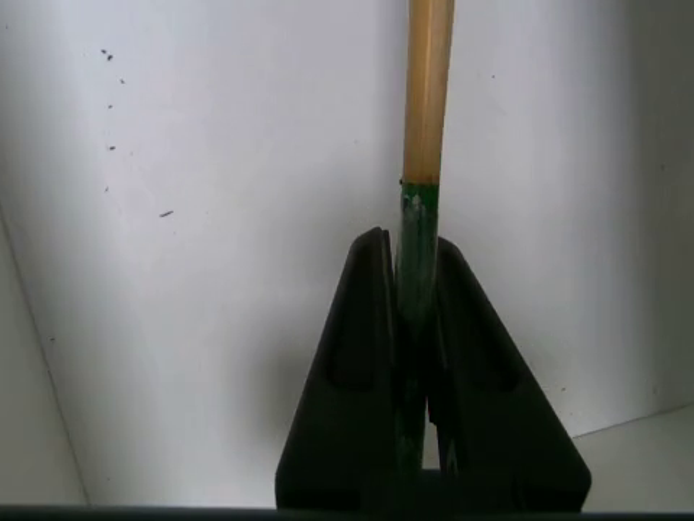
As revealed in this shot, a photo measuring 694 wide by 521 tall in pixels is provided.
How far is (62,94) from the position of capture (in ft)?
0.54

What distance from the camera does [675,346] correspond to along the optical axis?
199 mm

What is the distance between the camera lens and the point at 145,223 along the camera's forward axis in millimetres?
171

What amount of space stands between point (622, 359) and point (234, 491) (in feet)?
0.55

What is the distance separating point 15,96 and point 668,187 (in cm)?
24.8

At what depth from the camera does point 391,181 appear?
0.564 ft

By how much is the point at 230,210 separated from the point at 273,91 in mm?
45

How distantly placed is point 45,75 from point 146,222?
57mm

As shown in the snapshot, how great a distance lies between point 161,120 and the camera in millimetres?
167

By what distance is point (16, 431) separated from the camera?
0.556ft

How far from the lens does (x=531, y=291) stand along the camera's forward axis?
18.9cm

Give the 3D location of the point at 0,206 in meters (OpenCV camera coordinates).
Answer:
(-0.118, -0.019, 0.166)

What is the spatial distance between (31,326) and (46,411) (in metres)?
0.03

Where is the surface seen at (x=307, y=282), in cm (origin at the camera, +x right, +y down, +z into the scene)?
(-1.5, 0.8, 17.8)

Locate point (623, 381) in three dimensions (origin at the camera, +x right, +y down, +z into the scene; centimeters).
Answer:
(11.9, 5.2, 19.8)

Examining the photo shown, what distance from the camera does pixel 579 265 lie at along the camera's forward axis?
190mm

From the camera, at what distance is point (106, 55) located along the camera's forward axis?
16.3 cm

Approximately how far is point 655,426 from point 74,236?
0.24 m
